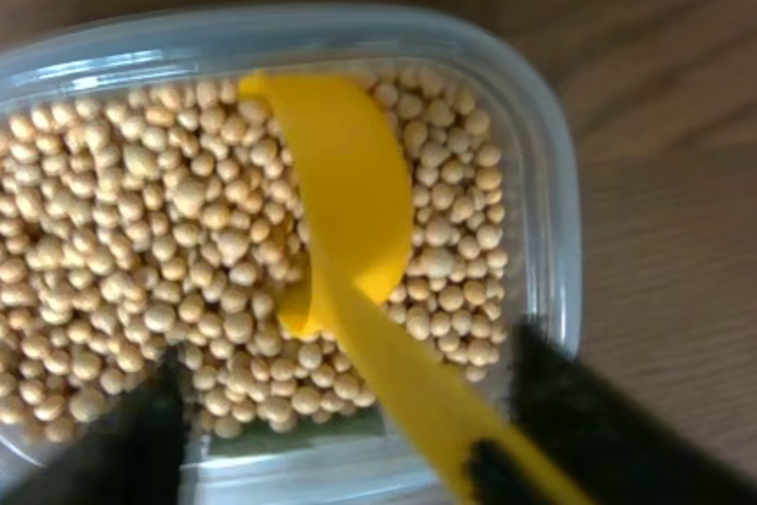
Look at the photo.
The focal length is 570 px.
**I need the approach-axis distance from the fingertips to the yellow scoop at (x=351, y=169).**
1.6 inches more.

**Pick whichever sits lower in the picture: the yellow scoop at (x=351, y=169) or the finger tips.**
The finger tips are lower in the picture.

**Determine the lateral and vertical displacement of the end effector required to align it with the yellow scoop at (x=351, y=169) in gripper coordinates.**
The gripper should go 0.1 inches to the right and 0.9 inches up.

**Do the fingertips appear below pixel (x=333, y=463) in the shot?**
No.

